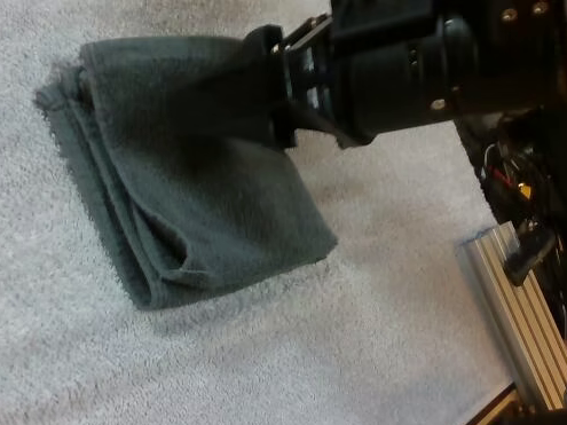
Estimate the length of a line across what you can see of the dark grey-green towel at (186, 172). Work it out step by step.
Real size: about 14.8 cm
Edges: (123, 39), (240, 286)
Apparent size = sqrt((240 - 123)^2 + (286 - 39)^2) = 273 px
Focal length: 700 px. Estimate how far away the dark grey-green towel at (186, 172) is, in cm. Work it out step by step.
Distance = focal length * real size / apparent size = 700 * 14.8 / 273 = 37.9 cm
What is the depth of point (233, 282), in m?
0.39
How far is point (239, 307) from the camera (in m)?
0.41
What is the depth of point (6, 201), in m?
0.33
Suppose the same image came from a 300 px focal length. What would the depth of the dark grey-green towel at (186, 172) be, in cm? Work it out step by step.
Distance = focal length * real size / apparent size = 300 * 14.8 / 273 = 16.3 cm
